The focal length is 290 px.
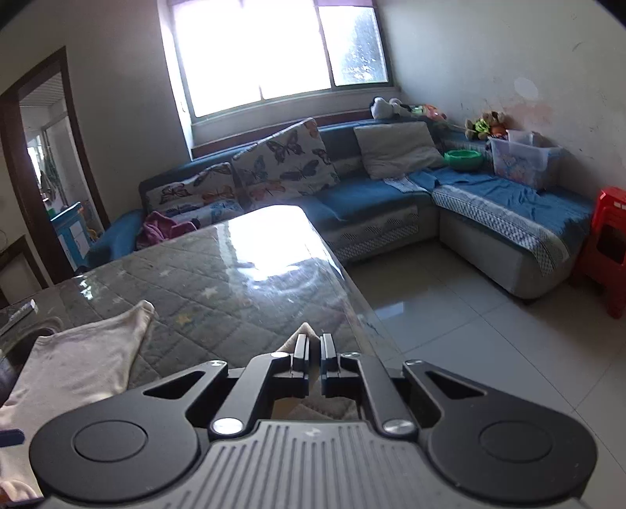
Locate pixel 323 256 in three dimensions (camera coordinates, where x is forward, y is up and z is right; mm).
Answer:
(408, 21, 15)

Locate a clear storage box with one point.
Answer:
[520,161]

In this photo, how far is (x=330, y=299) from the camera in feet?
1.052

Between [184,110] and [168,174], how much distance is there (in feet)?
2.101

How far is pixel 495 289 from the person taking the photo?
3.955 ft

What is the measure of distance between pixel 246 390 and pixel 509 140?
1.836m

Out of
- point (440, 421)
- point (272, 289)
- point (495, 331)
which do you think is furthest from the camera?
point (495, 331)

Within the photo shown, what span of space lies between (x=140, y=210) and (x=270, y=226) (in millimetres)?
1587

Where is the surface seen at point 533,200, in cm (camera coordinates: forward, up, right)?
(111.1, 35.3, 109.9)

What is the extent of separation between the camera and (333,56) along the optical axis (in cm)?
233.0

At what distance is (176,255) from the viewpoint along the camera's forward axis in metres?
0.526

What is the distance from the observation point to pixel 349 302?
1.015 feet

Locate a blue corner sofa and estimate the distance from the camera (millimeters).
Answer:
[372, 200], 1495 millimeters

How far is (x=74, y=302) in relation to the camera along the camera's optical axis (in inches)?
17.82

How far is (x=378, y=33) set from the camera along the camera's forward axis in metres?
2.246

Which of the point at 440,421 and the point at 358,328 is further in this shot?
the point at 358,328

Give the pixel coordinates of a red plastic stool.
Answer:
(610, 251)

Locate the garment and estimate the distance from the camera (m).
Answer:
(78, 364), 0.277 m

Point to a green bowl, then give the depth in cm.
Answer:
(464,159), 157.7 cm

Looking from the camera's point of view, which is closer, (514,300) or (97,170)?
(514,300)

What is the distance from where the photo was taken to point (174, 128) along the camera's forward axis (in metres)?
1.705

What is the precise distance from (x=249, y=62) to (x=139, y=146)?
1367 millimetres
